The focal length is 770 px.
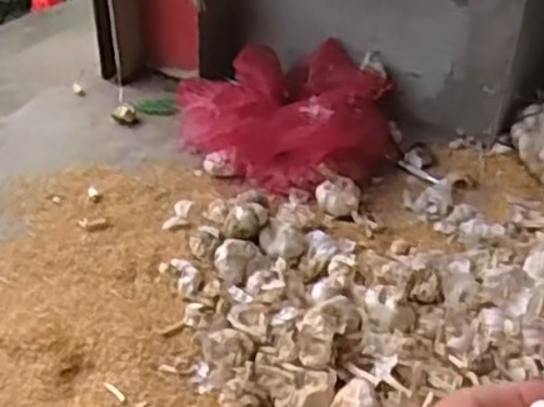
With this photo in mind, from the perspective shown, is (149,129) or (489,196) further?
(149,129)

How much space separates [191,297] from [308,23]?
701 millimetres

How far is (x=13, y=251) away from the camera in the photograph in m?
1.182

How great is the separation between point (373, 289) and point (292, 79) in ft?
1.894

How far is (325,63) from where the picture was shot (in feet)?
4.877

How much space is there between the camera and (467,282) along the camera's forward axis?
1094mm

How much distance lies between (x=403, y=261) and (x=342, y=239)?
0.106 meters

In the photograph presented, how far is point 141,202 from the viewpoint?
4.201 ft

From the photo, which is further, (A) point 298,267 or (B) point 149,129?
(B) point 149,129

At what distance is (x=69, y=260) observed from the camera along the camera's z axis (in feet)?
3.801

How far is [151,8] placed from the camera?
154.3cm

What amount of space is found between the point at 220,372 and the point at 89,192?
45.8cm

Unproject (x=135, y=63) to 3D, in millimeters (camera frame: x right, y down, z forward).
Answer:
(-281, -291, 1594)

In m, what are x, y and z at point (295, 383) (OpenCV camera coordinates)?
(0.030, 0.225, 0.953)

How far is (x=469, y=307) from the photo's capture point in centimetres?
107.4

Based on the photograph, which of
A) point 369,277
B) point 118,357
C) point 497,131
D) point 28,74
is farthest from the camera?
point 28,74

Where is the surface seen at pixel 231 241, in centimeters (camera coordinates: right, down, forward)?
(-5.9, 5.7, 114.3)

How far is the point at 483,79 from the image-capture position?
139.9 centimetres

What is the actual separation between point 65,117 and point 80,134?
0.072m

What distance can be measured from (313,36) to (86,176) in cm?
53.4

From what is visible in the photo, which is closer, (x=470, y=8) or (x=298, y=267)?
(x=298, y=267)

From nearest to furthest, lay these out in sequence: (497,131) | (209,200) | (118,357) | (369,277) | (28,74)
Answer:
(118,357) → (369,277) → (209,200) → (497,131) → (28,74)

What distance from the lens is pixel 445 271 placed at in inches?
43.82
